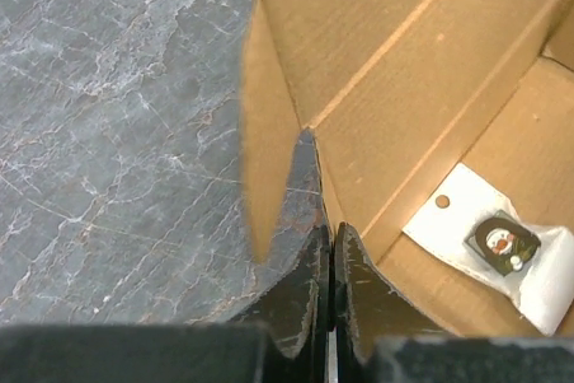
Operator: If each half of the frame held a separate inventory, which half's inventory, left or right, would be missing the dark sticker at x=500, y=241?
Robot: left
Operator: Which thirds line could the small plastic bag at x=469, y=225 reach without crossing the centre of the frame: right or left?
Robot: right
